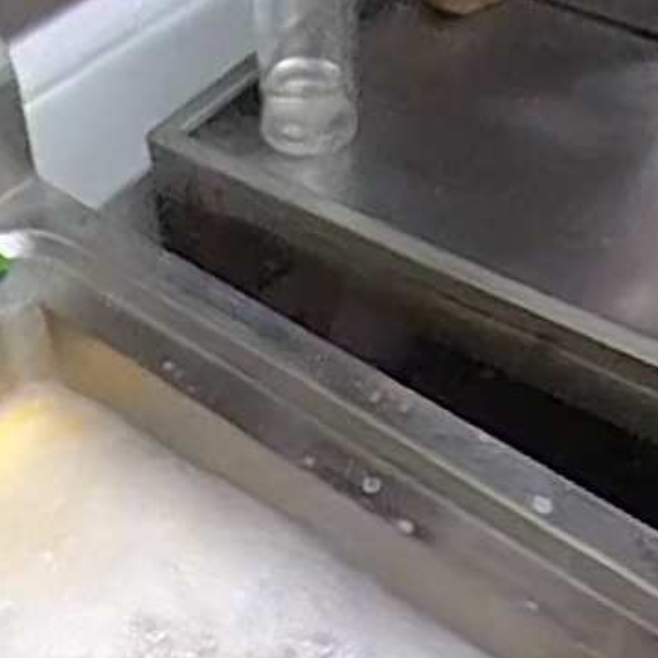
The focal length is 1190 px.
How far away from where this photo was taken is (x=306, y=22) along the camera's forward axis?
31.57 inches

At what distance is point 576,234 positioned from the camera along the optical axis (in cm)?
94.1

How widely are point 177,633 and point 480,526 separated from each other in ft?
0.634

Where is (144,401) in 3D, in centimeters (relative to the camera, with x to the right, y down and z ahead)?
(-12.2, 4.8, 77.7)

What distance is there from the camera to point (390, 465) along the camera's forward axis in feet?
2.268

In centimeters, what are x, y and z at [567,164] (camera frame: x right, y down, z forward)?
(17.0, -11.8, 87.8)

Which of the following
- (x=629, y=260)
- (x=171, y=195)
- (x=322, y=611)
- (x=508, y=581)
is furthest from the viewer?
(x=629, y=260)

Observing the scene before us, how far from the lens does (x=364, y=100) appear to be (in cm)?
84.1

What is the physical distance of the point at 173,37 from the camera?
2.869 ft

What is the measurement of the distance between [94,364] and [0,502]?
0.110m

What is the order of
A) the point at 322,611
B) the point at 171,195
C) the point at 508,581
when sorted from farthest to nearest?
the point at 171,195, the point at 322,611, the point at 508,581

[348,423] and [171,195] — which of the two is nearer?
[348,423]

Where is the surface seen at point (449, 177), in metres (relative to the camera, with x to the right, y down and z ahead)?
(0.090, -0.114, 0.917)

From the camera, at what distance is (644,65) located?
898 mm

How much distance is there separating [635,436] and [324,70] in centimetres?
32.0

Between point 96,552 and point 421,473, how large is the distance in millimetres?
216

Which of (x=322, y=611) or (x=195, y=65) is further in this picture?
(x=195, y=65)

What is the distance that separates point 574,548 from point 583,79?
39.4cm

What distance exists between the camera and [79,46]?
917mm

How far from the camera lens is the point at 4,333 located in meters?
0.795

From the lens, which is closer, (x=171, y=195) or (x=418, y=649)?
(x=418, y=649)

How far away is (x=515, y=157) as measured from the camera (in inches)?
34.87
